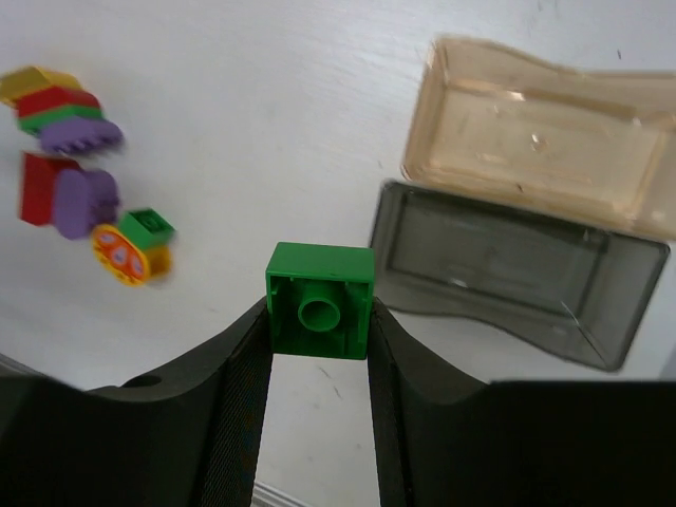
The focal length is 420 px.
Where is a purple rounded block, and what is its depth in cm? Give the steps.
Pixel: (86, 194)
Endpoints: (85, 236), (87, 171)
Apparent size = √((87 - 85)² + (236 - 171)²) = 65 px
Real size ≈ 5.7 cm
Depth = focal length × real size / apparent size = 420 × 5.7 / 65 = 36.8 cm
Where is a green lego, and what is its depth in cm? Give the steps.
Pixel: (320, 285)
Endpoints: (314, 355), (322, 245)
Apparent size = √((322 - 314)² + (355 - 245)²) = 110 px
Real size ≈ 3.7 cm
Depth = focal length × real size / apparent size = 420 × 3.7 / 110 = 14.1 cm
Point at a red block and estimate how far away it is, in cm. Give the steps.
Pixel: (40, 169)
Endpoints: (44, 224), (53, 158)
Apparent size = √((53 - 44)² + (224 - 158)²) = 67 px
Real size ≈ 6.0 cm
Depth = focal length × real size / apparent size = 420 × 6.0 / 67 = 37.6 cm
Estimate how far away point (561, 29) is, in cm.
26.4
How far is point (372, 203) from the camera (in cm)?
32.0
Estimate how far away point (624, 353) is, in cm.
23.4
